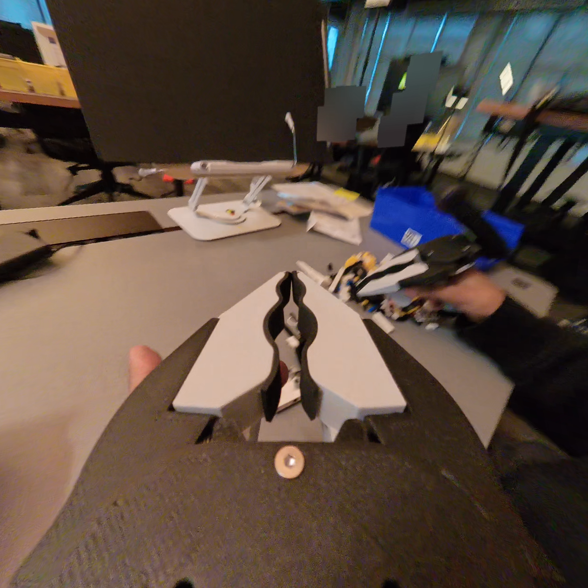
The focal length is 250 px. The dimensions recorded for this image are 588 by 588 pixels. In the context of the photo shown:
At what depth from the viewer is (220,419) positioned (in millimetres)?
62

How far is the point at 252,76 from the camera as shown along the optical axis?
1.411ft

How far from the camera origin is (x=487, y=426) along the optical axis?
280 mm

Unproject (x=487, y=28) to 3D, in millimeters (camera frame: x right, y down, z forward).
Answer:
(3677, -5043, 4683)

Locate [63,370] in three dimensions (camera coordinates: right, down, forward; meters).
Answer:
(-0.233, 0.077, 0.250)

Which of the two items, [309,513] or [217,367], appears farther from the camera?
[217,367]

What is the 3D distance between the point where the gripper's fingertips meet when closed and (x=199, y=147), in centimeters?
36.8

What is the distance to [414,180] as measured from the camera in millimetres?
4019

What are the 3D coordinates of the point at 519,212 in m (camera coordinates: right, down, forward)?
(1.580, -0.570, 1.728)

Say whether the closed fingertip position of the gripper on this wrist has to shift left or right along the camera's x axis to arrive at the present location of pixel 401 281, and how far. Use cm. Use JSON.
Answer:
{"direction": "right", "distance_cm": 14.9}

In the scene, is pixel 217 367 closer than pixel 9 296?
Yes

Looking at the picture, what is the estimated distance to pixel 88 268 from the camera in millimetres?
374

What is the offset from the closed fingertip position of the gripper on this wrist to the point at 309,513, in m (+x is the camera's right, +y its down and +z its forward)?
(0.003, 0.053, -0.109)

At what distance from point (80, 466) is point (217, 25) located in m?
0.586

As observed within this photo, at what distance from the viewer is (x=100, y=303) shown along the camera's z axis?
32.4cm

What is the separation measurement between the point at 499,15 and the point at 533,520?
7.726m

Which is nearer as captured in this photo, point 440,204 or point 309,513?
point 309,513

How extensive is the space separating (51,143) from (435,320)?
2.269 m

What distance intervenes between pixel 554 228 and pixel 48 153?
3.353 metres

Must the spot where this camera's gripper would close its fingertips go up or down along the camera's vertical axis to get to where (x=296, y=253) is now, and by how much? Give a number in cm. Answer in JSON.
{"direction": "up", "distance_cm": 7.1}

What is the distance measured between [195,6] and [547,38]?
729.1cm

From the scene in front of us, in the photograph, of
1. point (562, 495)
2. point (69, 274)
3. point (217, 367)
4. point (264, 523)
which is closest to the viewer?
point (264, 523)

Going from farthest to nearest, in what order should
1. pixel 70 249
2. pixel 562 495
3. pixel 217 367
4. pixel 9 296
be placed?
pixel 70 249 → pixel 9 296 → pixel 562 495 → pixel 217 367

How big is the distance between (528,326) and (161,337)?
1.526ft

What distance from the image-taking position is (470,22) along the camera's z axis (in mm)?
4766

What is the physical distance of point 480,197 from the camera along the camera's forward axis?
4.622 m

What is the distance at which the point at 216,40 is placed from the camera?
386 mm
